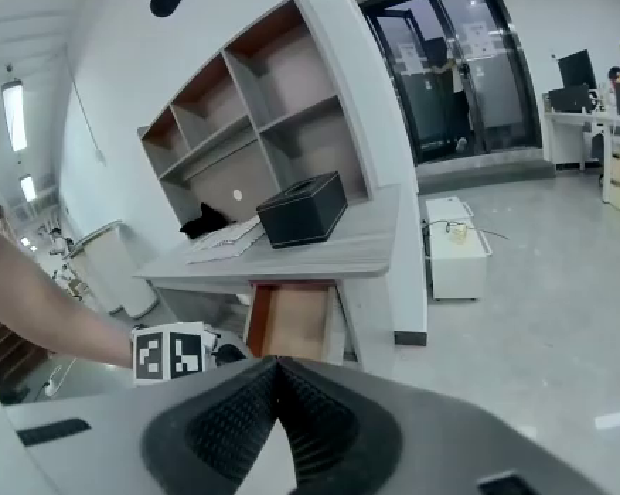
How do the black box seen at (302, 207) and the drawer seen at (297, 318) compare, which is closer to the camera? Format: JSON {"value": "black box"}
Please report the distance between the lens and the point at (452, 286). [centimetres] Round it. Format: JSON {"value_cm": 101}
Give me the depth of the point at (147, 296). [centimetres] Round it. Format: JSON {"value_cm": 145}
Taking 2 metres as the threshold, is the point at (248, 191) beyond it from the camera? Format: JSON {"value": false}
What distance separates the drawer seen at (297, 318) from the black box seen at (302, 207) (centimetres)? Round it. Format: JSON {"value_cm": 24}
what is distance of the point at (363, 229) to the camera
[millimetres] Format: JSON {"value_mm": 400}
